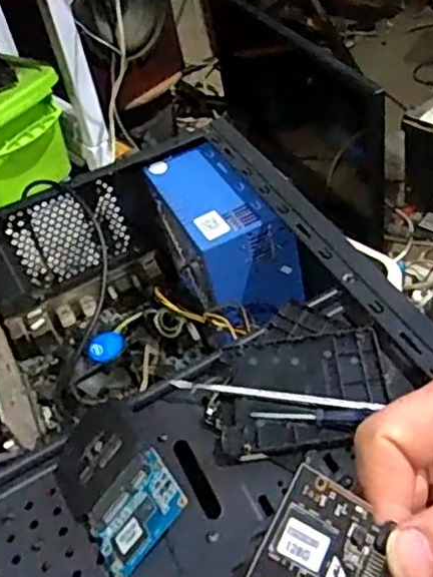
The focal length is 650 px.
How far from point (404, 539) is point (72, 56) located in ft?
2.760

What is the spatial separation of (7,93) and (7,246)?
1.123ft

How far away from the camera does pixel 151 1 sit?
44.31 inches

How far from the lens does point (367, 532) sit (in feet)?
0.706

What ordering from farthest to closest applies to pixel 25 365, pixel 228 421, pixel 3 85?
pixel 3 85 > pixel 25 365 > pixel 228 421

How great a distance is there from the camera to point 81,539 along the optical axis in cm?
39.2

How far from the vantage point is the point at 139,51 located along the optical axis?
3.773 feet

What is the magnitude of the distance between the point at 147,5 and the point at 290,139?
19.90 inches

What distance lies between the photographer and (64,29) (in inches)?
33.62

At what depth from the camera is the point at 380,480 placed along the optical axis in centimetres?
22.8

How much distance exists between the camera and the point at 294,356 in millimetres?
431

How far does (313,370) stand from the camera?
1.379 ft

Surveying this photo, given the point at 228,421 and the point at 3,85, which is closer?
the point at 228,421

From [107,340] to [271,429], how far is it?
0.854ft

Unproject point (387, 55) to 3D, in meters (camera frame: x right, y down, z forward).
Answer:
(0.432, -0.590, 1.544)

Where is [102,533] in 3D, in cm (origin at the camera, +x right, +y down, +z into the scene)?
(-5.8, 12.6, 38.0)

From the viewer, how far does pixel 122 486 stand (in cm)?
38.2

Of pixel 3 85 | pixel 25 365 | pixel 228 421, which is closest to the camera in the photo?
pixel 228 421

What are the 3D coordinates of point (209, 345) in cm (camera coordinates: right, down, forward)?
(-0.4, 5.3, 67.2)

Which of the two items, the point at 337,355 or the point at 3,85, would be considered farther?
the point at 3,85

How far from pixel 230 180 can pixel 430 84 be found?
1037mm
